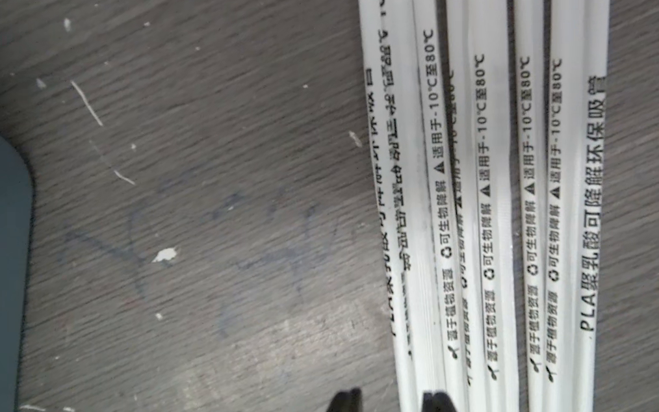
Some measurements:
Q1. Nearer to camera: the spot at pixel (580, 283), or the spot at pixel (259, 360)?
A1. The spot at pixel (580, 283).

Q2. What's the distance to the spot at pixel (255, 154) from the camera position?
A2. 161 millimeters.

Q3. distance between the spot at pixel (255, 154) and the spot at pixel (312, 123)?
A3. 23 millimeters.

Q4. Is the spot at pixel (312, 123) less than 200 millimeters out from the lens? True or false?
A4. True.

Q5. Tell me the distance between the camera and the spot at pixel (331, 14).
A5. 145 millimeters.

